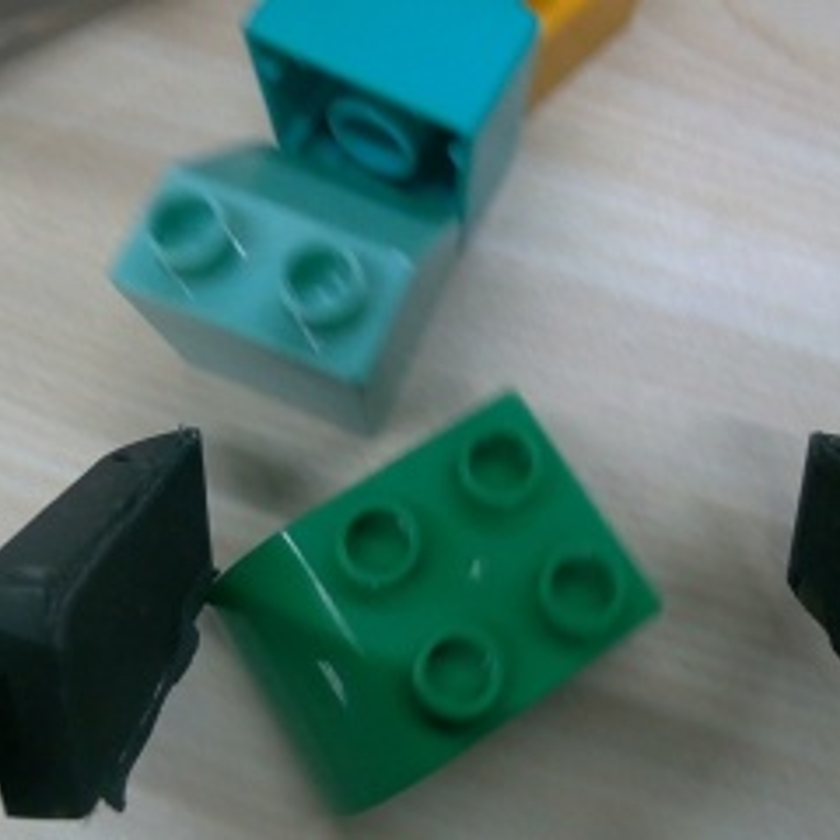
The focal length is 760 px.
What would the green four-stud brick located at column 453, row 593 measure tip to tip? 4.2 centimetres
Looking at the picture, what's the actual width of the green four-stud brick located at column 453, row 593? 2.9 centimetres
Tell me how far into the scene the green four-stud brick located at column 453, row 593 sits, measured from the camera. 8.2 centimetres
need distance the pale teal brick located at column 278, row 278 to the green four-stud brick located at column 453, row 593 3.9 centimetres
